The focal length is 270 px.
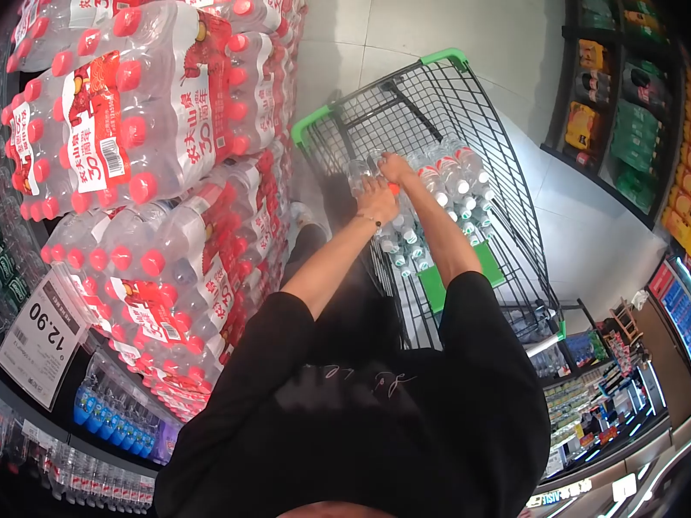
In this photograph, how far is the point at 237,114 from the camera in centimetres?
34.8

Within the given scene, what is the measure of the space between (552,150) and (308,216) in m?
1.349

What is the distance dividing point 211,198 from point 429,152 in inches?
24.19

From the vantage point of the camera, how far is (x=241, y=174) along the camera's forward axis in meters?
0.484

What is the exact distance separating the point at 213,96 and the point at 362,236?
0.329 m

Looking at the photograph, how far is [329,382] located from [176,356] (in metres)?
0.331

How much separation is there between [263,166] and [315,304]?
0.360m

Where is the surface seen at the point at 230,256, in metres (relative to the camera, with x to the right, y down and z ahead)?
(-0.212, -0.004, 0.461)

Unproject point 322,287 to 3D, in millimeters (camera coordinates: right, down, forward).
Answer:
(-33, 41, 388)

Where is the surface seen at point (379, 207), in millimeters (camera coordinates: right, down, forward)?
(68, -102, 519)

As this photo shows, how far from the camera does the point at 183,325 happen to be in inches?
13.23

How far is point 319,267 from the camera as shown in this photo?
38.9cm

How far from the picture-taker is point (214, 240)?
391 mm

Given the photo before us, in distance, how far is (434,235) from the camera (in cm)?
45.3

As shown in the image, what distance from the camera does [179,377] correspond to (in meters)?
0.408

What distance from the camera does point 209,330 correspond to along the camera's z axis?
40.9 cm

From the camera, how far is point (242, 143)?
1.289 feet
